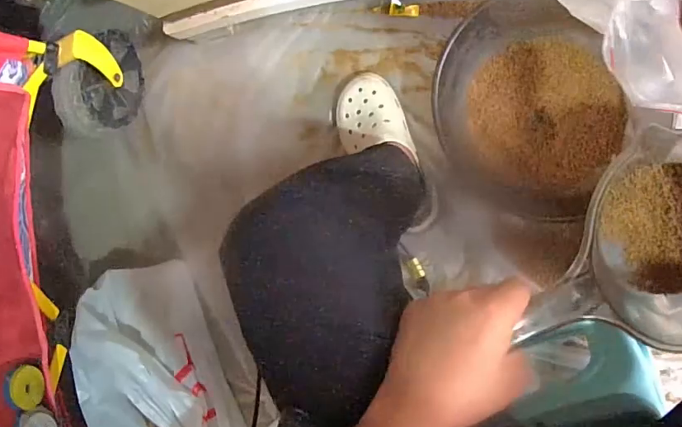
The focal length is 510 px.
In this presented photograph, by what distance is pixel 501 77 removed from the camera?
2.419 feet

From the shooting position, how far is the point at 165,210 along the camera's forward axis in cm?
95.0

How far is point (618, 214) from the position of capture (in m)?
0.386

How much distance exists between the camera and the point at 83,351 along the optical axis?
0.777m

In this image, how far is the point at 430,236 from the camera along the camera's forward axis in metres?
0.793

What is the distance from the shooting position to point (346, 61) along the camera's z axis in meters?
0.829

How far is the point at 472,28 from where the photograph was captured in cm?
66.1

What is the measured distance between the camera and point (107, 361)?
2.540 ft

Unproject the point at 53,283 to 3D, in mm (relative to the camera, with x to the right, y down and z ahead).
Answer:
(-699, 135, 1055)

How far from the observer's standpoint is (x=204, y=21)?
80.5 centimetres
